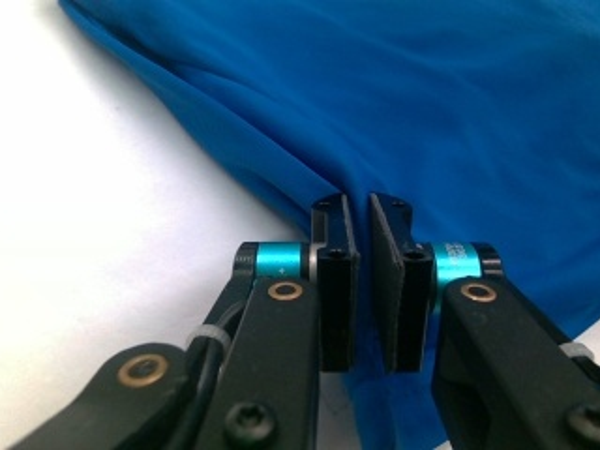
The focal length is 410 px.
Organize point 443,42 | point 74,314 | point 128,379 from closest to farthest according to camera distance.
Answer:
point 128,379, point 74,314, point 443,42

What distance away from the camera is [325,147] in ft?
0.38

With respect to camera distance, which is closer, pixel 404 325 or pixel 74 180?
pixel 404 325

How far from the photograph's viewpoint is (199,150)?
0.426 feet

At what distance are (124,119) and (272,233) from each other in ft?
0.22

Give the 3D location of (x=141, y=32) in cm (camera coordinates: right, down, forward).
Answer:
(-5.1, -6.3, 13.5)

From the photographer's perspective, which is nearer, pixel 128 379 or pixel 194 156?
pixel 128 379

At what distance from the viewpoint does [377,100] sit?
15.0cm

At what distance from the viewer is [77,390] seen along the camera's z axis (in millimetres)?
96

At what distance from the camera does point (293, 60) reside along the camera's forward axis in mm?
154

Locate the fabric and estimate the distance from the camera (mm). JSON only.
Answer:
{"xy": [450, 104], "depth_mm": 155}

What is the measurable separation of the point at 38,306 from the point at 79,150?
1.98 inches

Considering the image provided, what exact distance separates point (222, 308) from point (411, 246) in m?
0.04

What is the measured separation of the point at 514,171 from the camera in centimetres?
14.2

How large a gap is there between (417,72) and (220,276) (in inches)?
4.43

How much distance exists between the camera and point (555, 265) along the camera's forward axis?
0.391 ft

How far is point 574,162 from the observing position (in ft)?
0.50

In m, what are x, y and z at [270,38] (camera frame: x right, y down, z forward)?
(-0.011, -0.072, 0.157)
